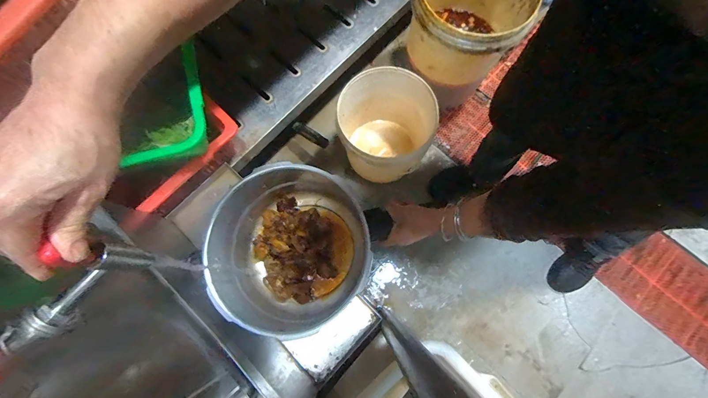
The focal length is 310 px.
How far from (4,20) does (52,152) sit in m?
0.237

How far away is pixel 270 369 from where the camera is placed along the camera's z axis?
0.667m

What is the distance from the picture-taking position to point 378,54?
111.9 cm

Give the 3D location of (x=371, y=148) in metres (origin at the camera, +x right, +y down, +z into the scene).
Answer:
(0.062, -0.177, 1.078)

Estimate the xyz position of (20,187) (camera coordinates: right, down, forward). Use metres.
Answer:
(-0.191, -0.007, 0.175)

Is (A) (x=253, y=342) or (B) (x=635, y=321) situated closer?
(A) (x=253, y=342)

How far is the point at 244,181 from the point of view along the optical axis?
568 mm

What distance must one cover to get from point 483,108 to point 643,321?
804mm

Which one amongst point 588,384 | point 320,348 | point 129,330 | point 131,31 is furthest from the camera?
point 588,384

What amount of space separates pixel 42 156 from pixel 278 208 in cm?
53.2

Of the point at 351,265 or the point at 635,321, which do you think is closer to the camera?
the point at 351,265

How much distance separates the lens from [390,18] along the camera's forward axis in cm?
96.2

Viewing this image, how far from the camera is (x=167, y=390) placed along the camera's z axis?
581 mm

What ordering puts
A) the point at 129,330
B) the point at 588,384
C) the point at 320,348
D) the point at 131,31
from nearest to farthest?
the point at 131,31
the point at 129,330
the point at 320,348
the point at 588,384

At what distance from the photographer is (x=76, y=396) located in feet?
1.674

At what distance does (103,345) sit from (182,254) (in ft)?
0.783

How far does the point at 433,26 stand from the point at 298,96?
1.323ft

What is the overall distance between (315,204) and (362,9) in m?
0.654

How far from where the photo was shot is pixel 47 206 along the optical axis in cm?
18.8

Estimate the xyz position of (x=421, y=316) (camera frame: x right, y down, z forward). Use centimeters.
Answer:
(19.4, 33.7, 87.5)

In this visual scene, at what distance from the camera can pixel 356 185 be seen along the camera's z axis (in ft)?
3.247

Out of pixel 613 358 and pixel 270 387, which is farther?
pixel 613 358

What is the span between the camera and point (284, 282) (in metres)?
0.673
